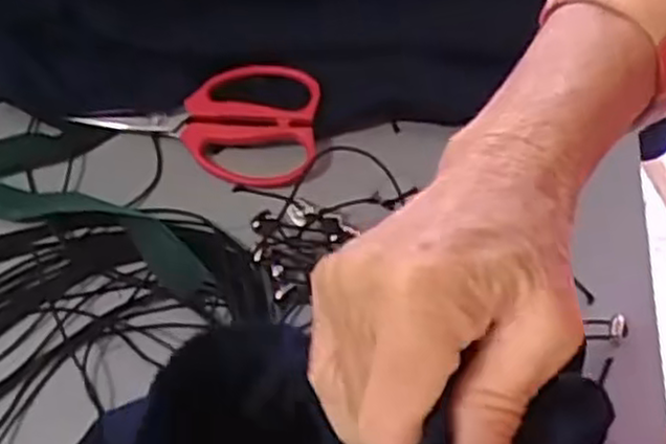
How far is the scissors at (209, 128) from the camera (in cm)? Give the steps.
Opposite edges: (68, 120), (314, 120)
Actual span across the line of sight ≈ 17.5 cm
Apparent span = 314 - 68 = 246 px
Focal length ≈ 810 px
Distance from the camera = focal length × actual span / apparent span = 810 × 17.5 / 246 = 57.6 cm
